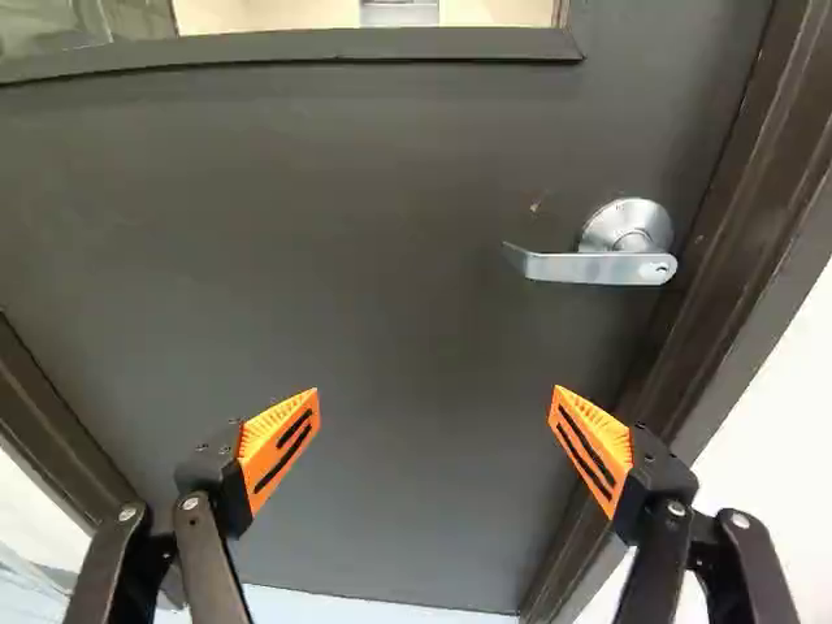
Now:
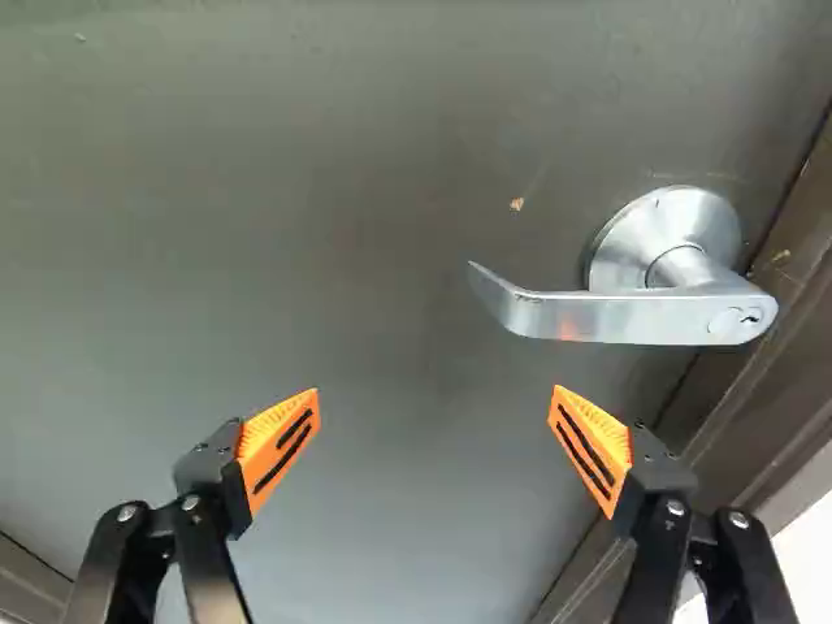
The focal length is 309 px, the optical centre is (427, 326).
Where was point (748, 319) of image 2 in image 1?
[661, 268]
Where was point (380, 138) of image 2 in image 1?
[456, 167]
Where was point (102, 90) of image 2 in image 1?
[301, 135]
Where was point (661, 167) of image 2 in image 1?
[620, 186]
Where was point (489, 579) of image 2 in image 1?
[503, 512]
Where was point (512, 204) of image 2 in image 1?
[531, 208]
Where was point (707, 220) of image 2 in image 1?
[650, 217]
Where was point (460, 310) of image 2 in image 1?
[495, 274]
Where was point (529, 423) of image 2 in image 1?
[539, 361]
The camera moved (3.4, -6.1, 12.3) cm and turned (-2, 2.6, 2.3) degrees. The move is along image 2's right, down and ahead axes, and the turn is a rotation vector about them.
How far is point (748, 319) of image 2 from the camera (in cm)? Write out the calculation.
Match in image 1: (661, 268)
Lens distortion: small
With the camera's turn undone = (661, 268) rotated by (2, -2.6, -2.3) degrees = (639, 250)
Parallax in x = 639 - 748 = -109 px
Pixels from centre = 639 - 427 = 212 px
Depth = (focal length * move right - pixels from centre * move ahead) / parallax = (309 * 3.4 - 212 * 12.3) / (-109) = (1050.6 - 2607.6) / (-109) = -1557 / (-109) = 14.3 cm
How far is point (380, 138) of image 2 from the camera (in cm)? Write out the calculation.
Match in image 1: (456, 167)
Lens distortion: small
With the camera's turn undone = (456, 167) rotated by (2, -2.6, -2.3) degrees = (436, 153)
Parallax in x = 436 - 380 = 56 px
Pixels from centre = 436 - 427 = 9 px
Depth = (focal length * move right - pixels from centre * move ahead) / parallax = (309 * 3.4 - 9 * 12.3) / 56 = (1050.6 - 110.7) / 56 = 939.9 / 56 = 16.8 cm
